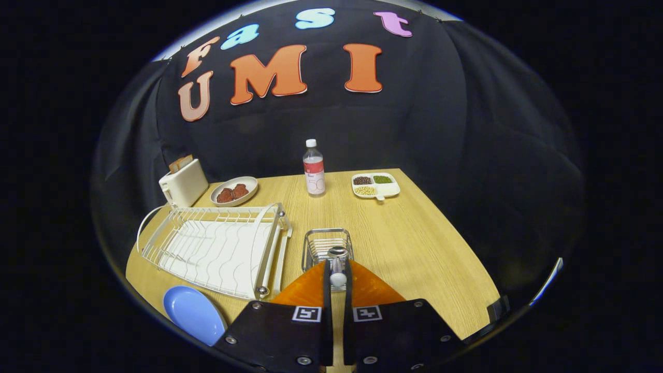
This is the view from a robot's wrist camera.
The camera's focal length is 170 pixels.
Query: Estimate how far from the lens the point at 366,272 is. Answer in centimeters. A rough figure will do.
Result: 12
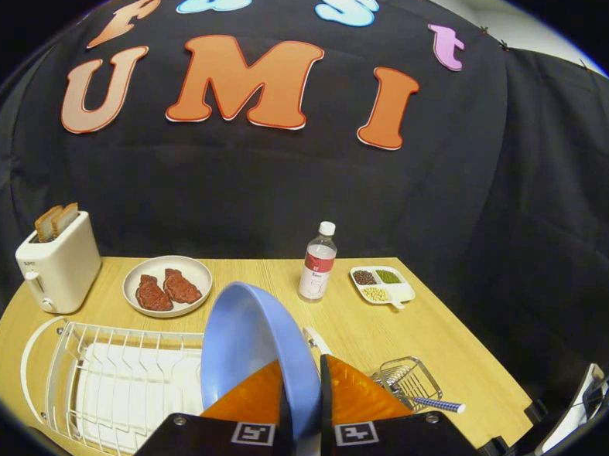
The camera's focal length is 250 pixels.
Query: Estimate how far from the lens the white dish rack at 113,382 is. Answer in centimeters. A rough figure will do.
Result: 22
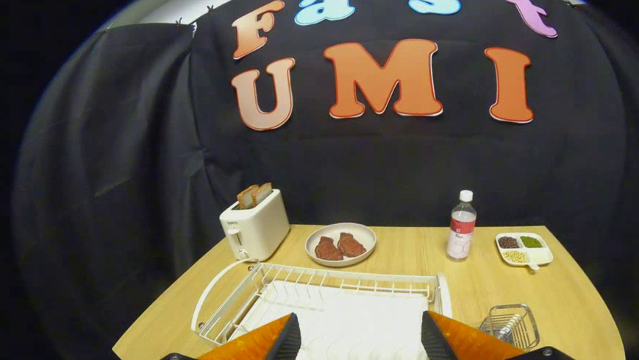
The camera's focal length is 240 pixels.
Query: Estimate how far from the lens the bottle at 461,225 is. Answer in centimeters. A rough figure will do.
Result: 47
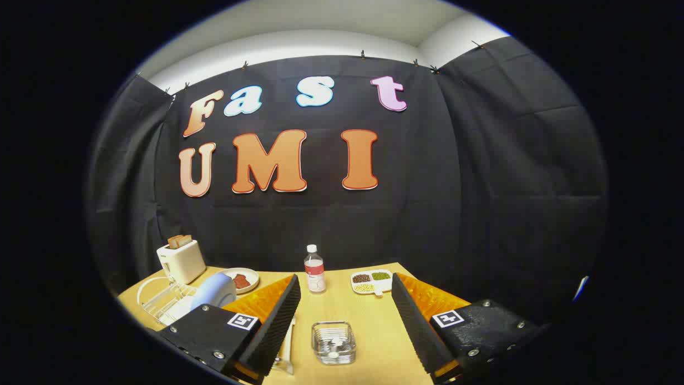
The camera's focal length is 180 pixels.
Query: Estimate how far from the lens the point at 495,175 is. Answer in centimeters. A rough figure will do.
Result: 64
